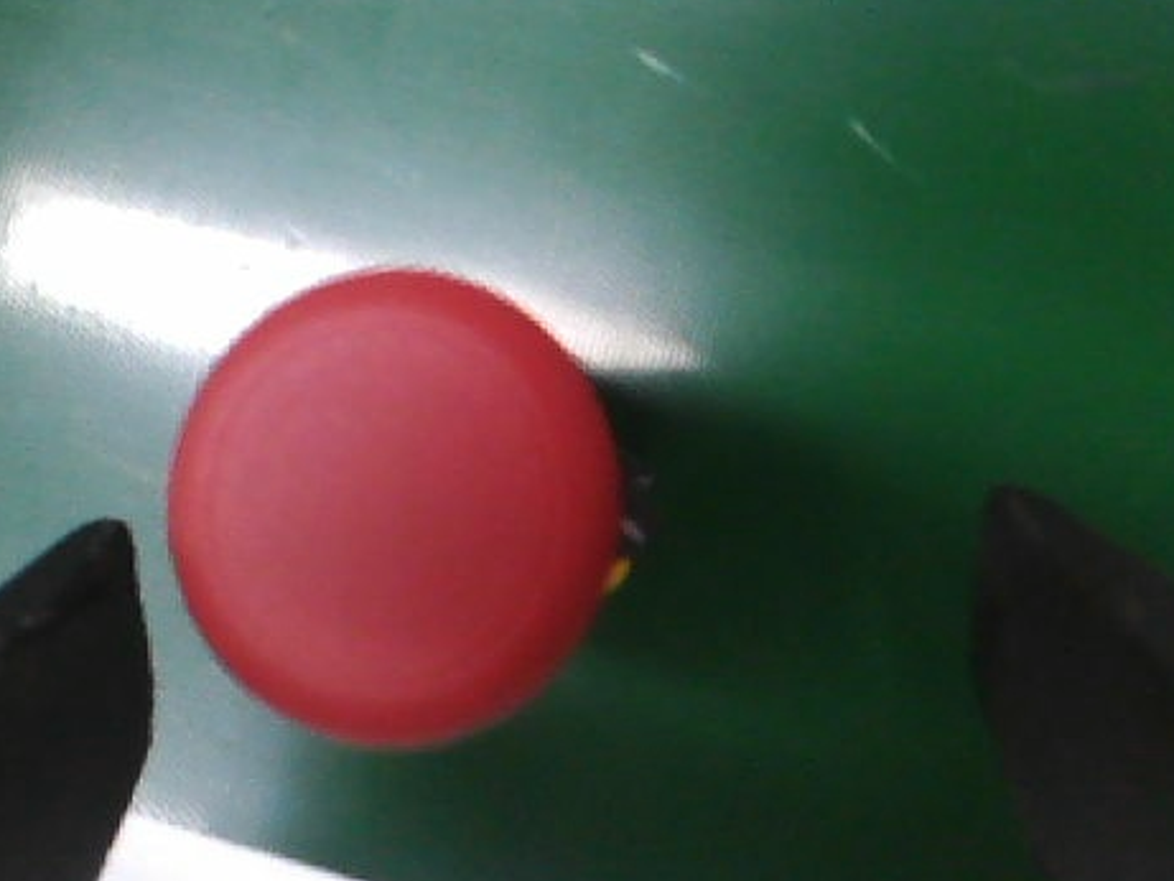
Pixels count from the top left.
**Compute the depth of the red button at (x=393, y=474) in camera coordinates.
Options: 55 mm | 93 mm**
93 mm

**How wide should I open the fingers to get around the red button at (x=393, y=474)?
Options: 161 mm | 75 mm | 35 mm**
35 mm

